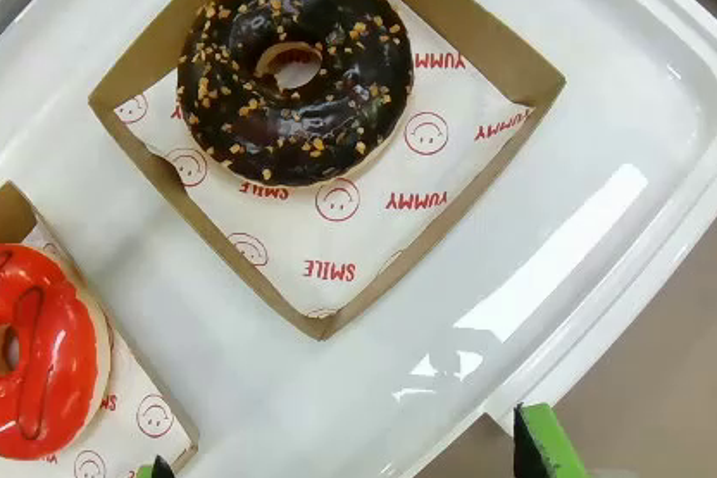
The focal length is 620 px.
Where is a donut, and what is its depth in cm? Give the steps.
Position in the image: (293, 137)
Edge pixels: (194, 24), (396, 125)
Apparent size = √((396 − 194)² + (125 − 24)²) = 226 px
Actual size ≈ 8.8 cm
Distance from the camera = focal length × actual size ÷ apparent size = 620 × 8.8 ÷ 226 = 24.1 cm
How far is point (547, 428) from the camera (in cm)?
11.3
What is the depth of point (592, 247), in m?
0.221
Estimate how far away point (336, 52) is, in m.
0.229
